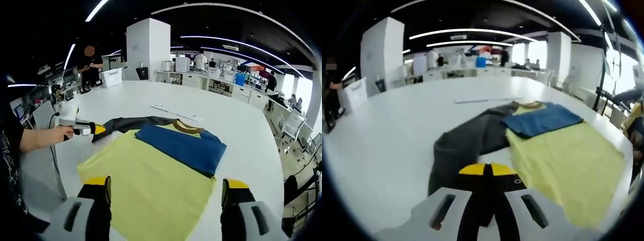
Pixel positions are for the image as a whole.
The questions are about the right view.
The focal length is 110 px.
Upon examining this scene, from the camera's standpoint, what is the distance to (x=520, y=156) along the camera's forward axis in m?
0.17

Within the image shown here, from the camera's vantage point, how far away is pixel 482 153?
18.4 centimetres

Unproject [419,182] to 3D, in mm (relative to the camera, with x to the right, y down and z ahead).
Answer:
(-103, 100, 118)

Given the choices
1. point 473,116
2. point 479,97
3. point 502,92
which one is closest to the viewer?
point 473,116

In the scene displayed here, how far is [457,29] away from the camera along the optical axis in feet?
10.77

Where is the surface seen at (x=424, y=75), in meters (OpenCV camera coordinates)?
(-1.263, -0.859, 1.745)

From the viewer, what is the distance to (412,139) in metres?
0.20

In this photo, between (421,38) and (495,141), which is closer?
(495,141)

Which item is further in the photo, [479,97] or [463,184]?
[479,97]

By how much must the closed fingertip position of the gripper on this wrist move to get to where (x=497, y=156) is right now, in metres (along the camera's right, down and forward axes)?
(0.021, 0.017, 0.054)

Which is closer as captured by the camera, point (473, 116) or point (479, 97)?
point (473, 116)

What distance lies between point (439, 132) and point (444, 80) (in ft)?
2.34

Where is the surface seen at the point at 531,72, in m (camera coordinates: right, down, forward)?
(1.176, -1.189, 2.444)

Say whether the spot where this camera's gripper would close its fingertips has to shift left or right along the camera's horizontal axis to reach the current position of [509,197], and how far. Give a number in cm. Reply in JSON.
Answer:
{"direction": "right", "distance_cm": 1.7}

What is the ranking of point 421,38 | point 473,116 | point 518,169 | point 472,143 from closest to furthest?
point 518,169 < point 472,143 < point 473,116 < point 421,38

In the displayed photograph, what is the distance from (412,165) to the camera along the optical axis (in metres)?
0.14

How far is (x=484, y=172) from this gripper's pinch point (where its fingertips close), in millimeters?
32

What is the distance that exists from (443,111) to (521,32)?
5952 mm

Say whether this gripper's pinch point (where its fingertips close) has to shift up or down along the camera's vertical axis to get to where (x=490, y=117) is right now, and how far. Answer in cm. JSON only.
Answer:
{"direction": "up", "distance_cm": 5.4}

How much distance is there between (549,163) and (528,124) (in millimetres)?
118

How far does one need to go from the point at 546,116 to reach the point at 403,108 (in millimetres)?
522

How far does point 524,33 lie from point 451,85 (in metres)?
5.81

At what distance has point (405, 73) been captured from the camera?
5.238 feet

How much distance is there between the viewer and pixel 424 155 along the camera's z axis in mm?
167

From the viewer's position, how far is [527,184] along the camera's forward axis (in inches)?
4.93

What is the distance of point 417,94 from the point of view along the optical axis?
493 millimetres

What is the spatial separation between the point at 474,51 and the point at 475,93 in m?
5.75
